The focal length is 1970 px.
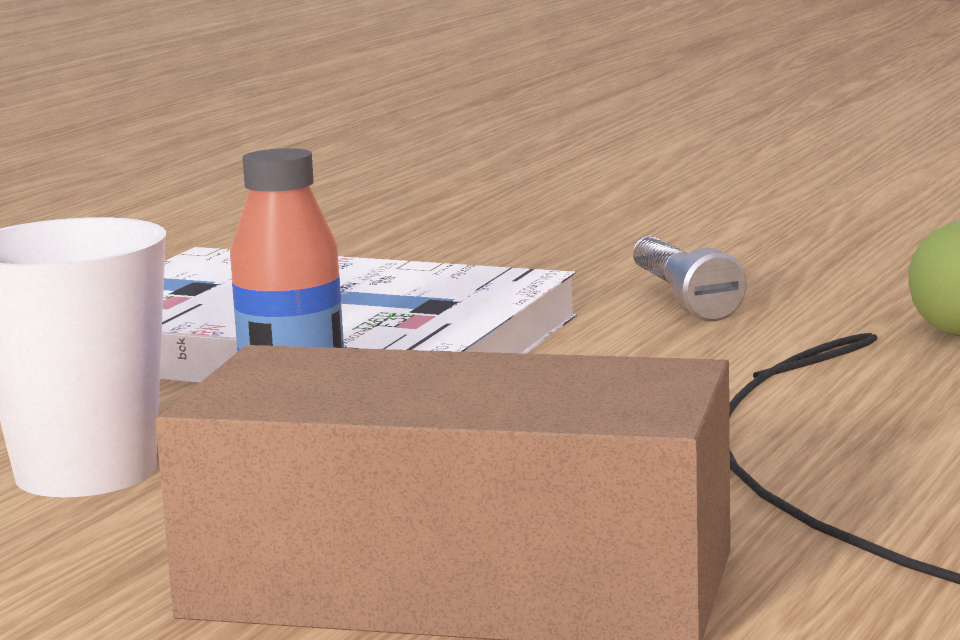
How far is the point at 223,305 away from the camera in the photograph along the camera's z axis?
1.041 meters

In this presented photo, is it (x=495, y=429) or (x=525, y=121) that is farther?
(x=525, y=121)

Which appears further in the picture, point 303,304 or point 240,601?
point 303,304

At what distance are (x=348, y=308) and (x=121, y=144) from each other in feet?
2.258

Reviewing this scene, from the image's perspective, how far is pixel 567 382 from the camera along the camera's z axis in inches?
28.11

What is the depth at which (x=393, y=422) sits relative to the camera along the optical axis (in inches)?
26.71

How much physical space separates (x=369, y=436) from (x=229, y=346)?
1.044 ft

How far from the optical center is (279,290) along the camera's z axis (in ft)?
2.772

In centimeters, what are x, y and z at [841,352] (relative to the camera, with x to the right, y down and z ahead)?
(18.2, 1.6, 99.1)

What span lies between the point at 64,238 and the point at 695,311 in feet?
1.145

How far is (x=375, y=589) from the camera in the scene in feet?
2.272

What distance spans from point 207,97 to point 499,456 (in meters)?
1.269

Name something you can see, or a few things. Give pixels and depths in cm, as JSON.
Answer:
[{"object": "cup", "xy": [81, 352], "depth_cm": 81.9}]

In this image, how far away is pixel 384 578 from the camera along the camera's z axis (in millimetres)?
691

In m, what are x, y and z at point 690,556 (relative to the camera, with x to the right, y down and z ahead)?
(0.071, 0.079, 0.661)

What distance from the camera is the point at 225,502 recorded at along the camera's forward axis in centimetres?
69.7

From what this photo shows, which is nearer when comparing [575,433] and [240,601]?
[575,433]

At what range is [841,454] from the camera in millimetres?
854
